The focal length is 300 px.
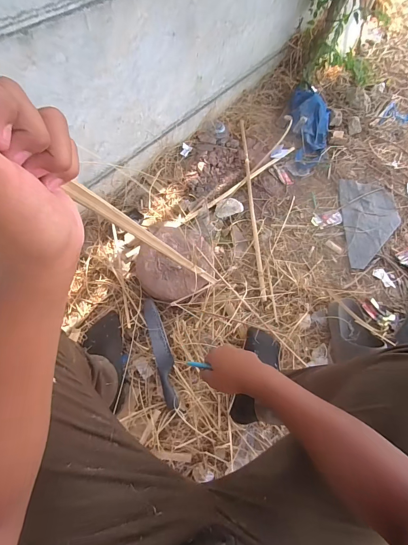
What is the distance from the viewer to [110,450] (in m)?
0.373

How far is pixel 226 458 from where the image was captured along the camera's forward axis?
0.680 metres

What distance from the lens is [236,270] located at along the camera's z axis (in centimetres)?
92.9

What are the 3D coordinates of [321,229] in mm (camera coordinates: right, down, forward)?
(404, -148, 1002)

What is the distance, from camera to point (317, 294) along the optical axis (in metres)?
0.862

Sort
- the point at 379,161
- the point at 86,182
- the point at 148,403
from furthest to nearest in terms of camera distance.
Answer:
the point at 379,161 > the point at 86,182 > the point at 148,403

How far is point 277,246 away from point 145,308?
1.524 feet

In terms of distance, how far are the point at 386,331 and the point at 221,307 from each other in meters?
0.451

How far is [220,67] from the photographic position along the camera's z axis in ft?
3.336

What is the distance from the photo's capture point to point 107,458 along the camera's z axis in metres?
0.365

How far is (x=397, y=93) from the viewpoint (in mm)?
1332

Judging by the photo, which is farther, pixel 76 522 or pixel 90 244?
pixel 90 244

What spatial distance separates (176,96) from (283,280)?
67.2 cm

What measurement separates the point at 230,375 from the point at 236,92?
3.834 feet

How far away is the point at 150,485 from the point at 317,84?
158.8cm

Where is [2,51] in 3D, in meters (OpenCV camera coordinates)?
(-0.350, -0.384, 0.509)

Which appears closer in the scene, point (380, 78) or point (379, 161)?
point (379, 161)

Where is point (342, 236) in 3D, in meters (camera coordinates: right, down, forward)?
(0.467, -0.121, 0.986)

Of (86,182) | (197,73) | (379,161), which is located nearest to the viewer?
(86,182)

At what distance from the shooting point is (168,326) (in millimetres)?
819

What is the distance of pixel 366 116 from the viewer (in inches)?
49.36

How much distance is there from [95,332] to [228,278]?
0.399 metres

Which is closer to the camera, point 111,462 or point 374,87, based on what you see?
point 111,462
